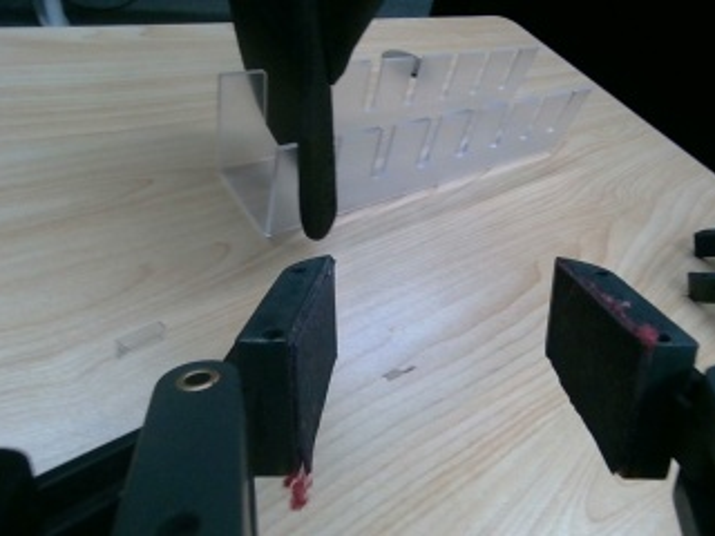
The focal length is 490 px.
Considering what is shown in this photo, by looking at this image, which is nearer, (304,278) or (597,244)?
(304,278)

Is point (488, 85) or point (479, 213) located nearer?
point (479, 213)

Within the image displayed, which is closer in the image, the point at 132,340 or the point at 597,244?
the point at 132,340

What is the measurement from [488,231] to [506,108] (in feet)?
0.29

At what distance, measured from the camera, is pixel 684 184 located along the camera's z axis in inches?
18.22

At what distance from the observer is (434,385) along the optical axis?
0.834ft

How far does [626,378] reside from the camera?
7.2cm

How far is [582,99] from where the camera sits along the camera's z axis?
1.293 feet

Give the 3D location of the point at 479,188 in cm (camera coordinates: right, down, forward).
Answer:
(9.6, -6.2, 37.3)

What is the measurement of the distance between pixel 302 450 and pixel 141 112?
0.32 meters

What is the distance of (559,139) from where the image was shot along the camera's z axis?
428mm

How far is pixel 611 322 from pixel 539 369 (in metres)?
0.22

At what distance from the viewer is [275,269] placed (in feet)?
0.91

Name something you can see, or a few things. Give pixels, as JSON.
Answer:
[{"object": "clear plastic rack", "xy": [416, 135]}]

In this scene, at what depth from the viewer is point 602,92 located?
1.839ft

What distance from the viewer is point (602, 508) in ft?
0.76

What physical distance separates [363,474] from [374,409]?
0.03 m

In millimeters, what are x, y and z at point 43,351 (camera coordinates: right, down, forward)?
(-135, 36, 221)
